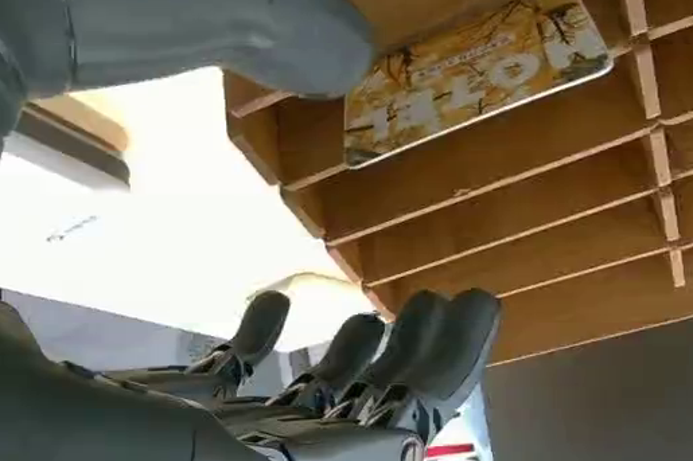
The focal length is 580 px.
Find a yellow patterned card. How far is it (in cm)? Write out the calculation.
Position in the image: (526, 51)
Opposite edges: (346, 117), (594, 23)
Size in the image = √((594 - 346)² + (117 - 23)²) = 265 px
Actual size ≈ 5.4 cm
Distance from the camera = focal length × actual size / size in the image = 580 × 5.4 / 265 = 11.8 cm
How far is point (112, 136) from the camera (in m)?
0.276
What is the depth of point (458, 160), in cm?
17.7
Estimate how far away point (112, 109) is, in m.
0.259
